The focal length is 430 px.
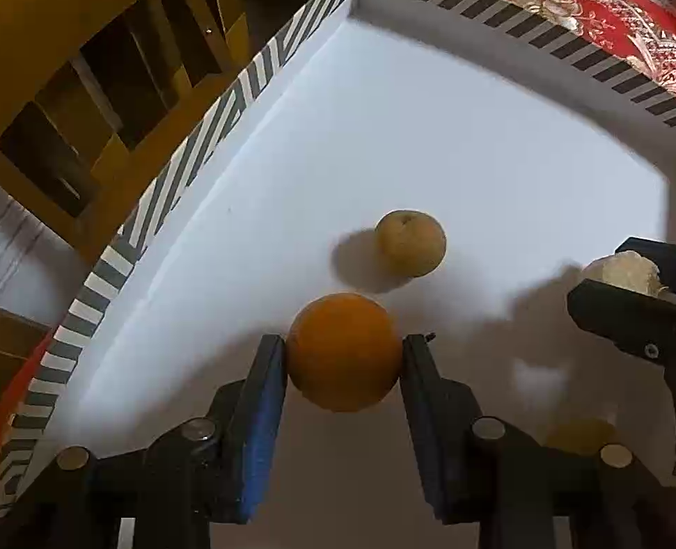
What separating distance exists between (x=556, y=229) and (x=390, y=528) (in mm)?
138

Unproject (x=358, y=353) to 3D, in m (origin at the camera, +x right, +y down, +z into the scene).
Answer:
(0.005, 0.021, 0.109)

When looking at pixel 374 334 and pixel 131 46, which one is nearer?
pixel 374 334

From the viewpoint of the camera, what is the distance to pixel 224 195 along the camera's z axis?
6.64 inches

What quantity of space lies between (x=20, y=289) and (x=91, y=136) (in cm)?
27.7

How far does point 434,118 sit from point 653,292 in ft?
0.398

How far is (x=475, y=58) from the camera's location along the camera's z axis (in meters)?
0.194

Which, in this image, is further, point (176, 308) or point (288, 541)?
point (176, 308)

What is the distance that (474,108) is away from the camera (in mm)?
186

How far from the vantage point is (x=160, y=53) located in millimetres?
575

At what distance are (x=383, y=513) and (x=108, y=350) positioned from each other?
11.8 centimetres

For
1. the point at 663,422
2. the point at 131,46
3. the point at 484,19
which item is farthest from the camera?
the point at 131,46

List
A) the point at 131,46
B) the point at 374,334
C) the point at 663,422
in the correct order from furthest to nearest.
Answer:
the point at 131,46 → the point at 663,422 → the point at 374,334

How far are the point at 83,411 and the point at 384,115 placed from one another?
18.0 cm

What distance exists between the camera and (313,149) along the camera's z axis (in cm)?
17.6

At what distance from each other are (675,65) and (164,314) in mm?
360

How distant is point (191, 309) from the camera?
6.10 inches

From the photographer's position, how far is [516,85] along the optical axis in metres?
0.191

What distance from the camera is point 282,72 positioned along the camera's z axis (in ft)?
0.563

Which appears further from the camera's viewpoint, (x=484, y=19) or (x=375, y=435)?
(x=484, y=19)

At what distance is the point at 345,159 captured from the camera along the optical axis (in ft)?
0.575

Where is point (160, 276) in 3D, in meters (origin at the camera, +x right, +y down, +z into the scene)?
(-0.070, 0.002, 0.158)

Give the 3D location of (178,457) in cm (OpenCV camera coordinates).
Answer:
(-3.0, 3.5, 7.2)
